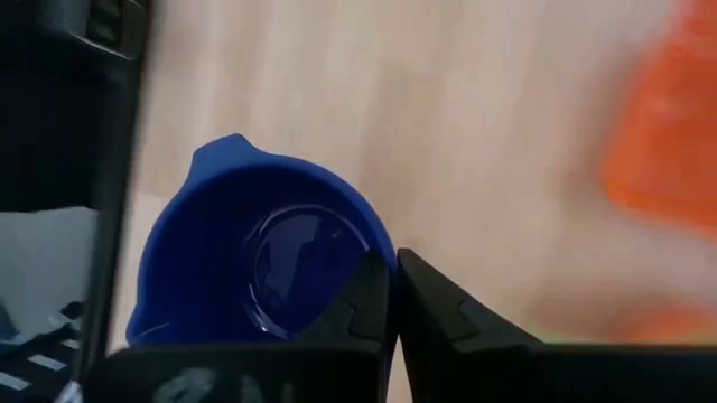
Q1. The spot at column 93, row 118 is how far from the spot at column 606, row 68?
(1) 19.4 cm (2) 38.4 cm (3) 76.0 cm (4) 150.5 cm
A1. (2) 38.4 cm

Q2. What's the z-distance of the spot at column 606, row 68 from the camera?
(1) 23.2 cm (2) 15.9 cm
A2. (1) 23.2 cm

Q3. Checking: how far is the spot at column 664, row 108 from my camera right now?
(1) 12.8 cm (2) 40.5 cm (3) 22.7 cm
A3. (3) 22.7 cm

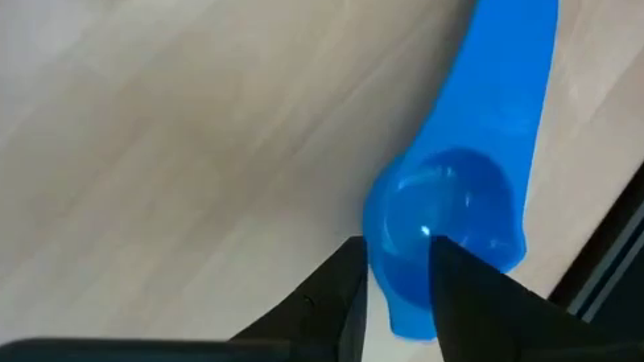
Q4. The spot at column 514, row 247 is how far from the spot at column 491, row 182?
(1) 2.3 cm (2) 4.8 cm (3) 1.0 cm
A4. (1) 2.3 cm

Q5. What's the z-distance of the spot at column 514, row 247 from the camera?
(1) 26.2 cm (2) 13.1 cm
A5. (2) 13.1 cm

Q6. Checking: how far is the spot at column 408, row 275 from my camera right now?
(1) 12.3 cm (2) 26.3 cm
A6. (1) 12.3 cm

